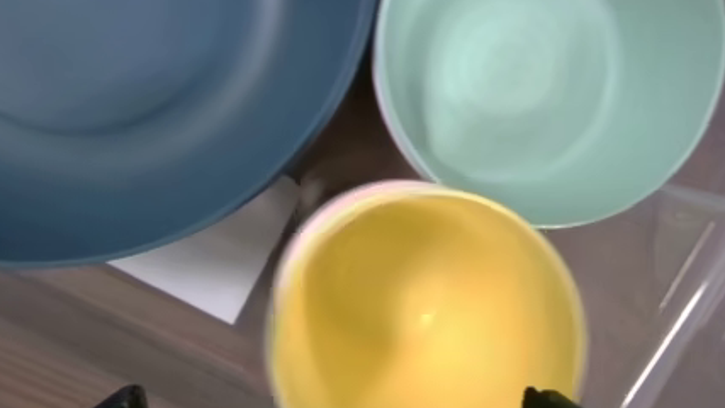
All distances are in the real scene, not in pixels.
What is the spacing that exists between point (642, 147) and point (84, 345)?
24.9cm

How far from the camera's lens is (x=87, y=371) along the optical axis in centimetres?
24.5

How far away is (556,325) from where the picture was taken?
14.2cm

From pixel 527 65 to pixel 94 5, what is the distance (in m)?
0.17

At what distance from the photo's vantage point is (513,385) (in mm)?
150

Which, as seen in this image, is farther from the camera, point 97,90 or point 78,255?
point 97,90

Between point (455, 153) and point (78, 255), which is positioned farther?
point (455, 153)

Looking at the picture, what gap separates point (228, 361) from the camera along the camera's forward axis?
9.96 inches

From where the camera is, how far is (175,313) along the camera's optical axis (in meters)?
0.25

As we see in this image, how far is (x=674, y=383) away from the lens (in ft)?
0.94

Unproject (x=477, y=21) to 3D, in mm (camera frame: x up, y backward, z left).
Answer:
(74, -226, -47)

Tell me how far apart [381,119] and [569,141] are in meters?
0.08

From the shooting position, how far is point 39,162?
0.648 feet

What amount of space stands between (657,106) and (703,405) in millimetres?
176

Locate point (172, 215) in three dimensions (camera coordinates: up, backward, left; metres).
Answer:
(-0.004, -0.180, 0.063)

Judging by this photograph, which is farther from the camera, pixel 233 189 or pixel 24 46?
pixel 24 46

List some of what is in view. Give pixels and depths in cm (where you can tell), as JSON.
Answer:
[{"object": "blue bowl", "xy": [67, 60], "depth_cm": 20.6}, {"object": "pale green cup", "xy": [549, 60], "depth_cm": 23.1}, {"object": "white label", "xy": [211, 254], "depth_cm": 24.4}, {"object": "yellow cup", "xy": [425, 330]}]

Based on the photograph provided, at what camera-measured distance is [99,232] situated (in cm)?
17.8
